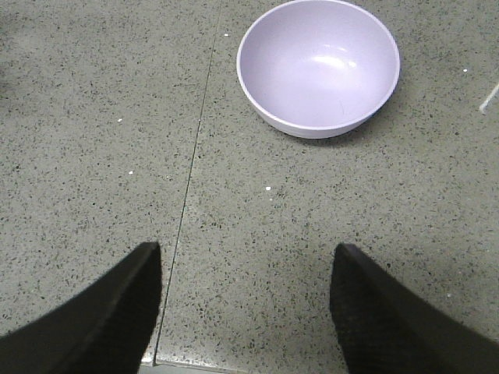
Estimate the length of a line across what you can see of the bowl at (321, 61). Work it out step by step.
True size ≈ 13.6 cm
Opposite edges: (256, 111), (378, 19)
Apparent size = √((378 − 256)² + (111 − 19)²) = 153 px
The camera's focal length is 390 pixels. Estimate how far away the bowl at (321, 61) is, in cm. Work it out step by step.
Distance from the camera = focal length × true size ÷ apparent size = 390 × 13.6 ÷ 153 = 34.7 cm
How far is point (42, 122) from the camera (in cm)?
39.2
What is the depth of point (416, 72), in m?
0.385
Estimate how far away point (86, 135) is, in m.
0.383
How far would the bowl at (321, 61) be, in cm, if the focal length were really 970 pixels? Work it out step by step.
Distance from the camera = focal length × true size ÷ apparent size = 970 × 13.6 ÷ 153 = 86.2 cm
